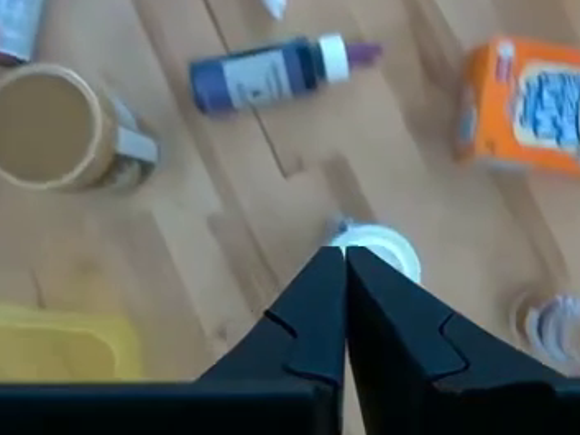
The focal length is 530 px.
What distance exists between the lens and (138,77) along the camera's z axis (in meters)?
0.351

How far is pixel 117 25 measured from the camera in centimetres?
35.1

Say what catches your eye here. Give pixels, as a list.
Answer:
- white-capped jar (373, 248)

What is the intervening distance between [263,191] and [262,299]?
0.070m

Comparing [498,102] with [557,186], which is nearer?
[498,102]

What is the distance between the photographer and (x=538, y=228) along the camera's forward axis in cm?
34.5

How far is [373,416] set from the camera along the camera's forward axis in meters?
0.085

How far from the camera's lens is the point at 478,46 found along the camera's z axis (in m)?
0.317

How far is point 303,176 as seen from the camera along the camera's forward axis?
349 millimetres

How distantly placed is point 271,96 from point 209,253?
0.109m

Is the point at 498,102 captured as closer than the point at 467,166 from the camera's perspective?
Yes

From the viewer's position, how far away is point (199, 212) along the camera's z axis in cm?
35.1

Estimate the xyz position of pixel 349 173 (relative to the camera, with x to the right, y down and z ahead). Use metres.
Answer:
(0.039, -0.029, 0.348)

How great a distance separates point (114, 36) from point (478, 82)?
23.7 cm

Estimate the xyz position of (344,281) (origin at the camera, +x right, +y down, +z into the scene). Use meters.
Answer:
(0.009, 0.010, 0.088)

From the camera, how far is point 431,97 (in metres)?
0.346

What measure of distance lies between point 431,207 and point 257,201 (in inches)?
4.47
